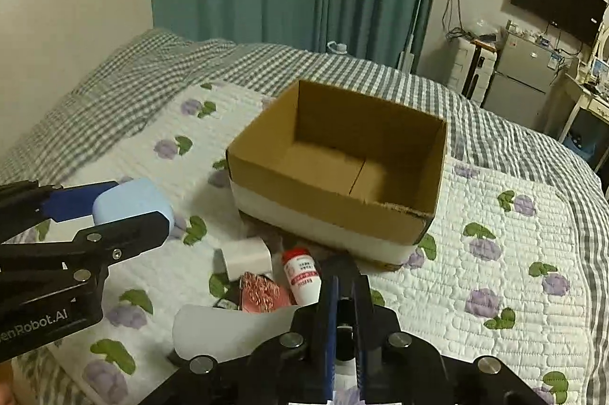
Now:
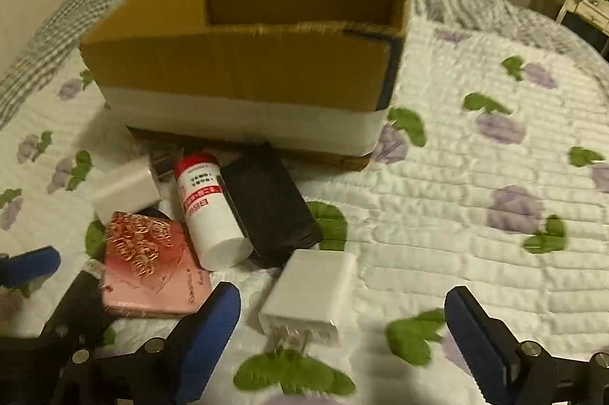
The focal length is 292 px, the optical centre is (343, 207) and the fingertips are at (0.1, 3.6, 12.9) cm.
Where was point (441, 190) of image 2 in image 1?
[440, 288]
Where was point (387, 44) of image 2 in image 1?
[425, 221]
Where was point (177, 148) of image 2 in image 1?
[277, 236]
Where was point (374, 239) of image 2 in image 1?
[399, 312]
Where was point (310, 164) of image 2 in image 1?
[365, 264]
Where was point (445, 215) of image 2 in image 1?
[440, 303]
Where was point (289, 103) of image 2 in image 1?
[367, 235]
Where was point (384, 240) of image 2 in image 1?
[404, 314]
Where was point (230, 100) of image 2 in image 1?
[327, 223]
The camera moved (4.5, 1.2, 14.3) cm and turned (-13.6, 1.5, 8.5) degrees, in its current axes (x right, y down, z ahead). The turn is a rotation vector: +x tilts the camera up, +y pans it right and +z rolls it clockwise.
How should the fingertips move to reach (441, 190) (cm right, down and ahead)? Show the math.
In image 1: (440, 288)
Lens distortion: too large to triangulate
Depth ≈ 19.9 cm
Right of the camera ≈ 6.9 cm
Down from the camera ≈ -1.2 cm
Offset = (right, down, depth) - fingertips = (6.9, -1.2, 19.9) - (0.1, 3.6, 12.9) = (6.8, -4.8, 7.0) cm
Between the fingers? no
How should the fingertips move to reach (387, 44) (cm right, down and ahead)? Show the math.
In image 1: (425, 221)
Lens distortion: too large to triangulate
Depth ≈ 11.1 cm
Right of the camera ≈ 1.9 cm
Down from the camera ≈ -7.0 cm
Offset = (right, down, depth) - fingertips = (1.9, -7.0, 11.1) - (0.1, 3.6, 12.9) = (1.8, -10.6, -1.8) cm
Between the fingers? no
